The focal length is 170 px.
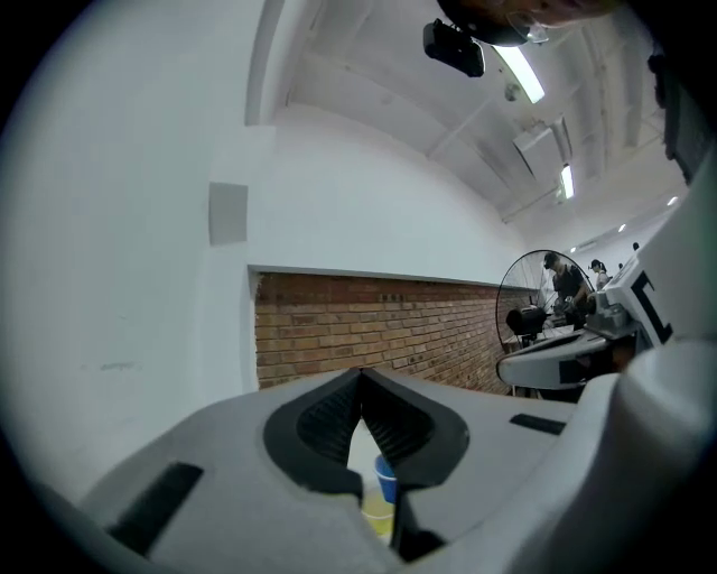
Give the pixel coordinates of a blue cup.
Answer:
(385, 479)

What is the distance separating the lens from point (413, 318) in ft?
3.662

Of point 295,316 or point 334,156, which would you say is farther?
point 334,156

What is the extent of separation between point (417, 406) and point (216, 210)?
0.766 m

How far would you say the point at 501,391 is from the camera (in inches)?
56.00

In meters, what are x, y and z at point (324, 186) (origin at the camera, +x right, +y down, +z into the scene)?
(-0.199, -0.570, 0.871)

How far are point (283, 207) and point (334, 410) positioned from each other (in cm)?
87.3

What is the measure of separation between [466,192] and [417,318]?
2.092 meters

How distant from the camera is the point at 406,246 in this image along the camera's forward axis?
1.033 meters

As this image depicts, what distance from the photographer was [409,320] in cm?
109.5

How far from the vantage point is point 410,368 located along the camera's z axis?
0.995 meters

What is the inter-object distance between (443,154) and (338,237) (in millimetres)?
2118

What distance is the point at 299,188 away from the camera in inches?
31.40

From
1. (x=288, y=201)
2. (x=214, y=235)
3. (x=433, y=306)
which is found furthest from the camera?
(x=433, y=306)

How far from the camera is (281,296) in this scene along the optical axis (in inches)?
31.29

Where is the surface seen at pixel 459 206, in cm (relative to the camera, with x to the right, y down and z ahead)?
(113.6, -90.4, 164.6)

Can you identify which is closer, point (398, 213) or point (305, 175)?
point (305, 175)

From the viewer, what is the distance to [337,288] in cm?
93.7
